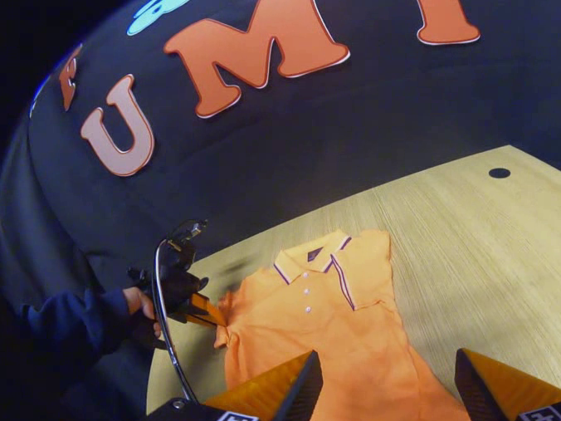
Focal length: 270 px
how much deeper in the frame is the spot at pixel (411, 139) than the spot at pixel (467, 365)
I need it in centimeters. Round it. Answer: 49
